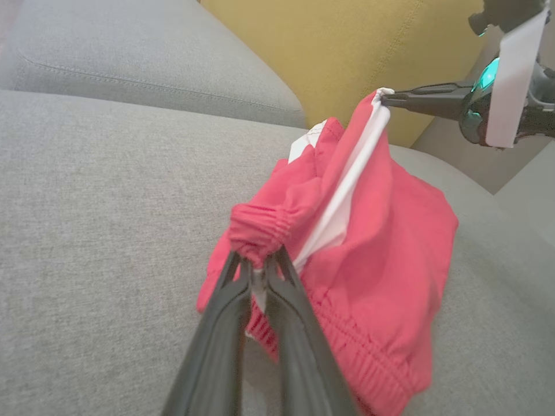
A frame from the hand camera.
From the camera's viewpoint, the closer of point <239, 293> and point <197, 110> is point <239, 293>.
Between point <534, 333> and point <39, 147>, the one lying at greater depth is point <534, 333>.
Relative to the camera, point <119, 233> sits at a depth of 157mm.
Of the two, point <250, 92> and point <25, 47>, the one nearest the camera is point <25, 47>.
